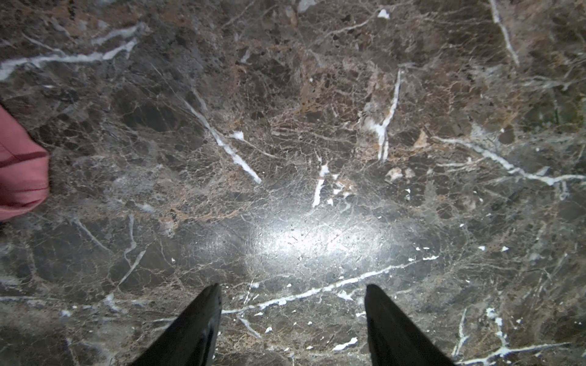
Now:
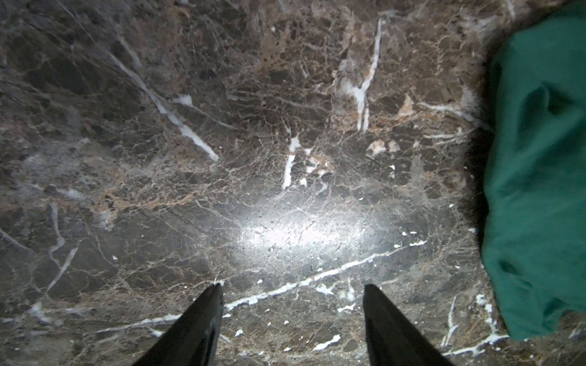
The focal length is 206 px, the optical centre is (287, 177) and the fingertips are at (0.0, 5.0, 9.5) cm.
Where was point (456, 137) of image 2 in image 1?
[466, 166]
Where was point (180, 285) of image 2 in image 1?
[222, 285]
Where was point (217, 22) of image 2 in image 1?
[267, 76]
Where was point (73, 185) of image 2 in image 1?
[147, 200]
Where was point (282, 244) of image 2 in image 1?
[309, 253]
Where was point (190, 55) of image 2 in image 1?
[244, 101]
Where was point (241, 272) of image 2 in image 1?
[274, 277]
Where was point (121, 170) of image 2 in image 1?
[185, 190]
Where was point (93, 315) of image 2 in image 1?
[152, 307]
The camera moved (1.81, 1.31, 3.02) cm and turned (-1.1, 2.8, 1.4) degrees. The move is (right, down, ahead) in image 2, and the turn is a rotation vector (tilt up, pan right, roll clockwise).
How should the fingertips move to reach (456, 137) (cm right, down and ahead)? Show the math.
Same point in image 1: (466, 166)
Lens distortion: small, but non-square pixels can throw off triangulation
Depth by eye ≈ 17.1 cm
Right of the camera ≈ 14.1 cm
Down from the camera ≈ -3.1 cm
Offset = (right, down, depth) − fingertips = (14.1, -3.1, 17.1) − (0.0, 5.0, 9.5) = (14.1, -8.1, 7.6) cm
Between the fingers? no
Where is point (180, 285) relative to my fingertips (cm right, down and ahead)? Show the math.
Same point in image 1: (222, 285)
Lens distortion: small
Without the rotation = (222, 285) rotated by (1.1, -2.8, -1.4) degrees = (214, 283)
Parallax in x = 214 − 180 = 34 px
Pixels from centre = 214 − 287 = -73 px
Depth = (focal length × move right − pixels from centre × move ahead) ÷ parallax = (206 × 1.81 − (-73) × 3.02) ÷ 34 = (372.86 − (-220.46)) ÷ 34 = 593.32 ÷ 34 = 17.5 cm
Right of the camera ≈ -9.2 cm
Down from the camera ≈ 8.6 cm
Offset = (right, down, depth) − fingertips = (-9.2, 8.6, 17.5) − (0.0, 5.0, 9.5) = (-9.2, 3.6, 8.0) cm
Between the fingers? no
